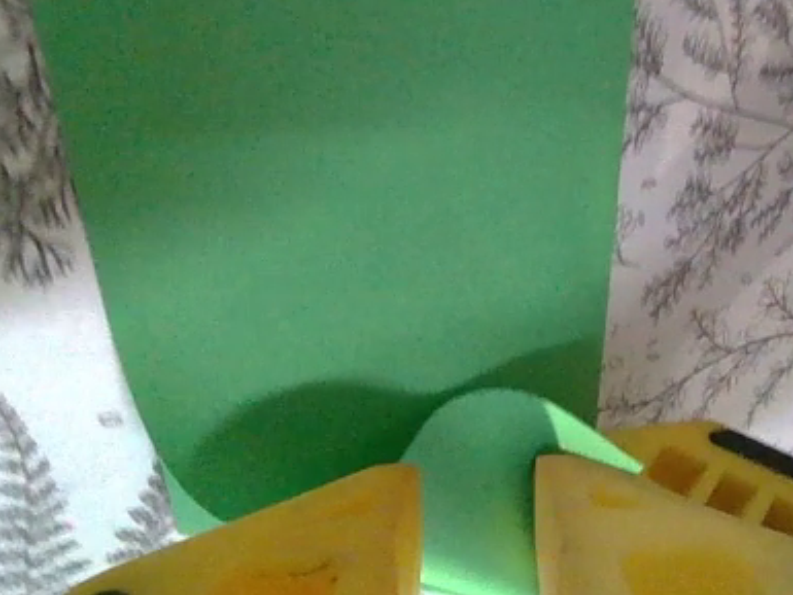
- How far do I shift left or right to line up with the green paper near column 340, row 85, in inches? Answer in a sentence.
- For the fingers to line up with the green paper near column 340, row 85, the hand should shift 0.8in left.
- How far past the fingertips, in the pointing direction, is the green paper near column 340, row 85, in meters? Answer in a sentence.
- The forward distance from the fingertips along the gripper's axis to the green paper near column 340, row 85 is 0.049m.
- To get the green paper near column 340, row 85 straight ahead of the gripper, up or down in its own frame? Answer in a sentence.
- In the gripper frame, the vertical direction toward the green paper near column 340, row 85 is up.
